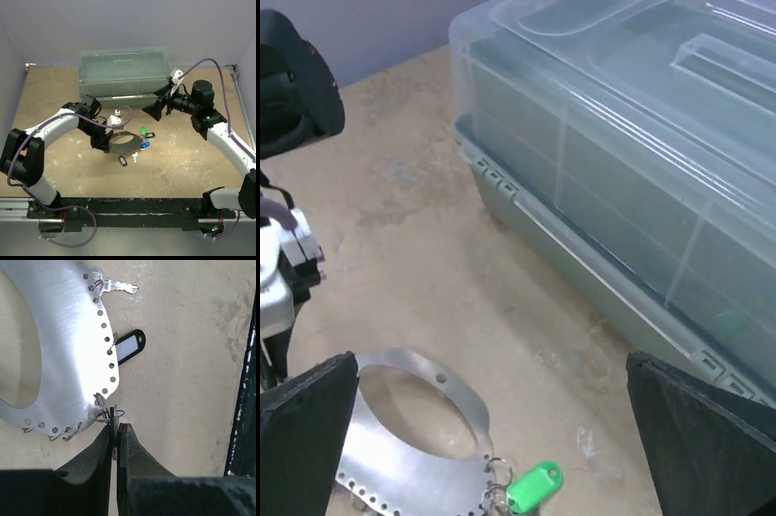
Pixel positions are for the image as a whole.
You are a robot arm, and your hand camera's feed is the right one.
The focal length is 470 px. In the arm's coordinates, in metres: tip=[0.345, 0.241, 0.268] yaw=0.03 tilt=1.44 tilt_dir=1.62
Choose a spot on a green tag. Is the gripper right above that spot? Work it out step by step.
Green tag: pixel (533, 487)
Going straight down, the gripper lands at: (526, 492)
Error right in the picture: about 0.005 m
Error up in the picture: about 0.004 m
Picture right, in the arm's axes = (cos(yaw), sin(yaw)) = (cos(0.03), sin(0.03)) = (1.000, 0.030)
Picture up, in the arm's axes = (-sin(yaw), cos(yaw)) = (-0.030, 1.000)
Move = error right * picture right + error up * picture up = 0.005 * (1.000, 0.030) + 0.004 * (-0.030, 1.000) = (0.005, 0.004) m
New position = tip + move = (0.345, 0.241) + (0.005, 0.004) = (0.350, 0.245) m
Distance to move = sqrt(0.005^2 + 0.004^2) = 0.006 m
Lined up (within 0.02 m)? 0.006 < 0.02, so yes
